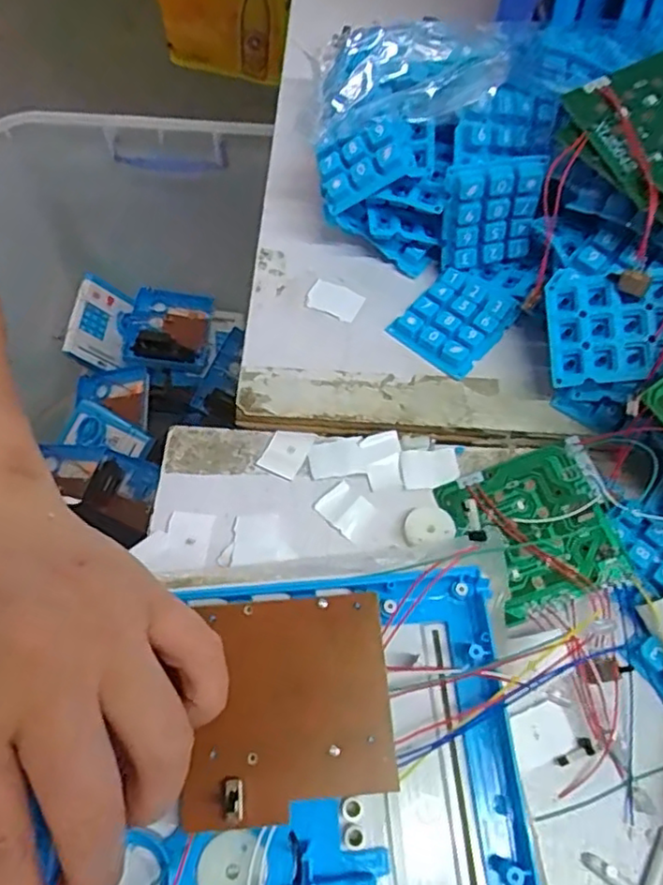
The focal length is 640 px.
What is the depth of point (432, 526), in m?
0.297
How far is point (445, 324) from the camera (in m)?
0.337
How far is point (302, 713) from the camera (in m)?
0.226
